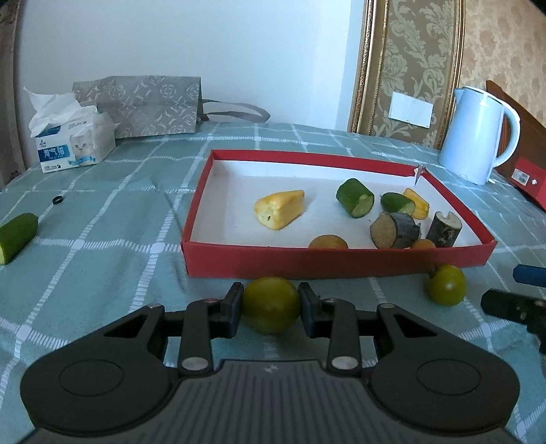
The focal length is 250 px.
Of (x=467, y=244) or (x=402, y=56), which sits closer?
(x=467, y=244)

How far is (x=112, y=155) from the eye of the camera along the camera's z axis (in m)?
0.371

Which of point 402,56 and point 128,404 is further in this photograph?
point 402,56

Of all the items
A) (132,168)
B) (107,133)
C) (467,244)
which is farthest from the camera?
(107,133)

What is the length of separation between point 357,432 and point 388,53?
2.732ft

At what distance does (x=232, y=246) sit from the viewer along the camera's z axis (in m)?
0.163

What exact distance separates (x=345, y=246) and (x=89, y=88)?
21.44 inches

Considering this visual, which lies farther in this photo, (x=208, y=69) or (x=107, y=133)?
(x=208, y=69)

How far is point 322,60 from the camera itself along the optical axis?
651 millimetres

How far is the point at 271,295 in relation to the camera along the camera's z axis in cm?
12.6

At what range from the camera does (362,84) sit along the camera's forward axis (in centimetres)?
61.2

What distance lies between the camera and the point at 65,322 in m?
0.124

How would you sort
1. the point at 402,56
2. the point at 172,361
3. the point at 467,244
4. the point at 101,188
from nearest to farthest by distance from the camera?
the point at 172,361, the point at 467,244, the point at 101,188, the point at 402,56

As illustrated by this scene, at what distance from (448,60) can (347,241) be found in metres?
0.853

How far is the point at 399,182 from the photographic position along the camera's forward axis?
0.349m

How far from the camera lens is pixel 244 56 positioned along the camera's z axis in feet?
2.056

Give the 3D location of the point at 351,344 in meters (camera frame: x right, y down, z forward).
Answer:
(0.024, 0.035, 0.068)

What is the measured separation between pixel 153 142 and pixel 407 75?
735mm

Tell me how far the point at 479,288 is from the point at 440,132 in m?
0.770

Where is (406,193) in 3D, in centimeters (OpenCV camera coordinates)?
(16.6, -4.1, 28.1)

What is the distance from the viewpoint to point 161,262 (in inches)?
7.36

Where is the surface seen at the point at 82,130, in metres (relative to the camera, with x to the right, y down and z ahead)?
(-0.294, -0.152, 0.297)

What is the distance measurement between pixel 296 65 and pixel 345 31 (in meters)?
0.206
